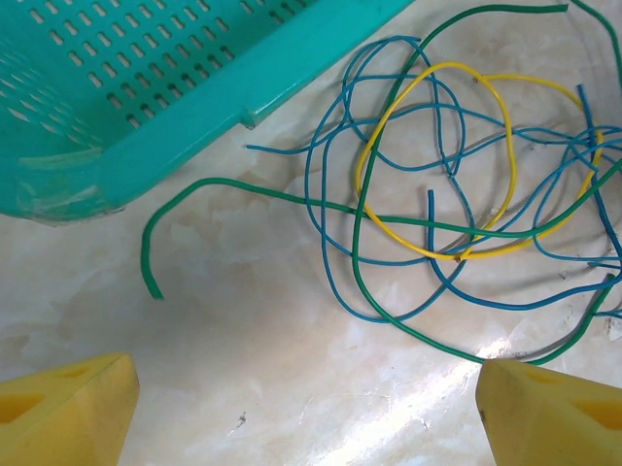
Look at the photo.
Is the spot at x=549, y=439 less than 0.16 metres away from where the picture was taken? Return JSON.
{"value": true}
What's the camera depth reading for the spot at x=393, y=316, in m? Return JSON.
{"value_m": 0.201}
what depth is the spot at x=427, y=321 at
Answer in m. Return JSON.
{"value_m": 0.204}
